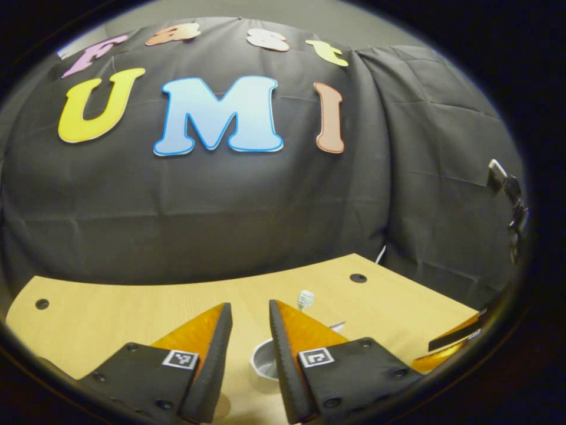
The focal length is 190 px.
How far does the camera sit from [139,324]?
8.69 inches

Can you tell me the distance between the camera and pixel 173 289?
37.3 cm

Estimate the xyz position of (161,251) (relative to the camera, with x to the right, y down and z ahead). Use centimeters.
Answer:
(-35.8, 13.4, 46.6)

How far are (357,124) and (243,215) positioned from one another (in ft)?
2.30

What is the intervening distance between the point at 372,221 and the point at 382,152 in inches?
15.73

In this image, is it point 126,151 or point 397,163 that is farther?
point 397,163

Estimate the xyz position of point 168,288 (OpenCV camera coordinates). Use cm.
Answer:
(-27.6, 21.9, 36.9)

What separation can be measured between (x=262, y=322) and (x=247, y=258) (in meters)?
0.32

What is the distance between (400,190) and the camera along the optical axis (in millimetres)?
822

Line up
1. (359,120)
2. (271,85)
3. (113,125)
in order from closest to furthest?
(113,125)
(271,85)
(359,120)

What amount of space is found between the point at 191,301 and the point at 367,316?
39.8cm

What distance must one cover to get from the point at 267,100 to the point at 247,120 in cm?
12.4

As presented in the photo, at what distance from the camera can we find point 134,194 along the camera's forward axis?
418 mm

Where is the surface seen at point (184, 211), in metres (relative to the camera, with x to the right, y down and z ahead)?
(-0.288, -0.006, 0.499)

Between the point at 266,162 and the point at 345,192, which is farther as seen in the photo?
the point at 345,192

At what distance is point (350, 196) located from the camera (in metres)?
0.79

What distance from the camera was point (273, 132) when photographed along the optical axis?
0.59 meters

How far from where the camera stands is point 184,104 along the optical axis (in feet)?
1.49

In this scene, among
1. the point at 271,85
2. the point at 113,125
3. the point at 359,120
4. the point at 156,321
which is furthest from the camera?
the point at 359,120

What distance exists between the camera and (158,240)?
1.517 ft

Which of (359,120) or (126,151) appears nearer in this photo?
(126,151)

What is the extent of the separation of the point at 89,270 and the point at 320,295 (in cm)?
70.0

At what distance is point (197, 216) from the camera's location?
1.707ft
